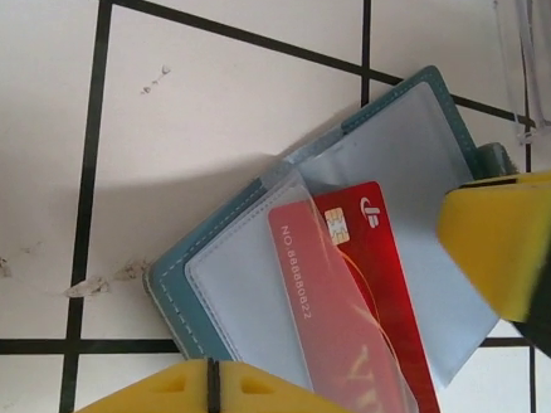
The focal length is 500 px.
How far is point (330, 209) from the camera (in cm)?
15.2
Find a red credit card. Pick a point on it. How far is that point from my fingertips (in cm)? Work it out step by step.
Where the fingertips would meet: pixel (214, 387), depth ≈ 9.4 cm
Red credit card: pixel (355, 214), depth ≈ 15.5 cm
Forward = object depth - fingertip depth = 15.5 - 9.4 = 6.1 cm
Right of the fingertips ≈ 4.5 cm
Down from the fingertips ≈ -3.1 cm
Straight-line distance = √(forward² + right² + down²) = √(6.1² + 4.5² + (-3.1)²) = 8.2 cm
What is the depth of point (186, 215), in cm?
15.0
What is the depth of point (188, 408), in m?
0.07
